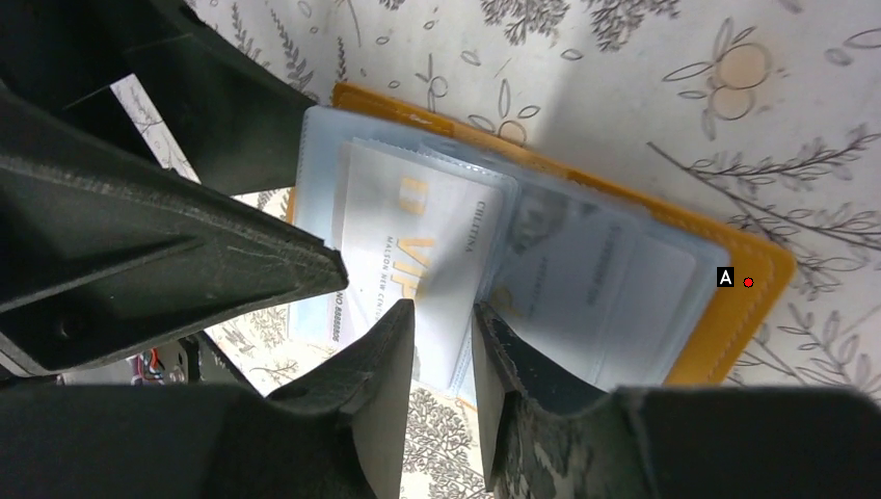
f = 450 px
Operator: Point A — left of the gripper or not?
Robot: No.
